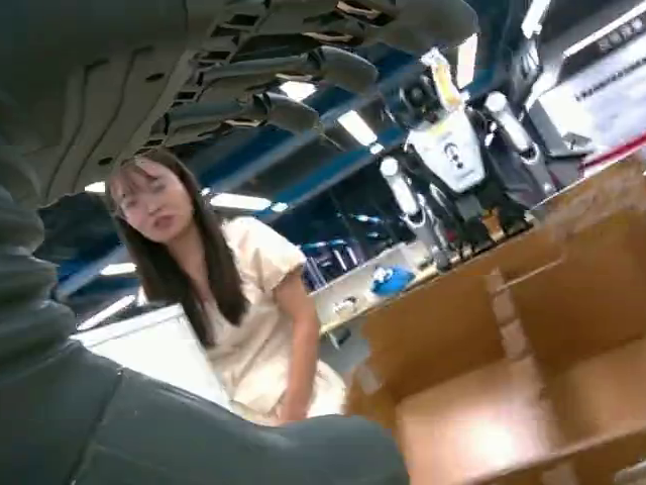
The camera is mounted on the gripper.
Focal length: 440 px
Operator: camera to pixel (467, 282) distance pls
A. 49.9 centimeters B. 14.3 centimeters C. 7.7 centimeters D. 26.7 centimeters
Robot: D
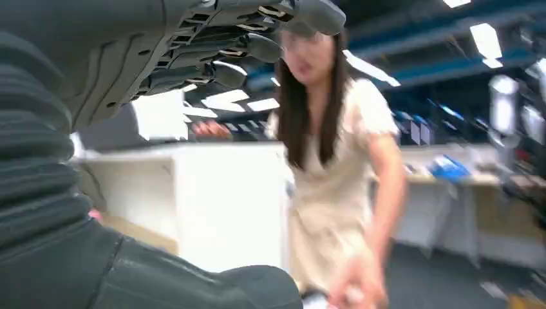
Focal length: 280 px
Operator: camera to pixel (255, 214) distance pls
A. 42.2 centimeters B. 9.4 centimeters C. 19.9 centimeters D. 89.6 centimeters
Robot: A
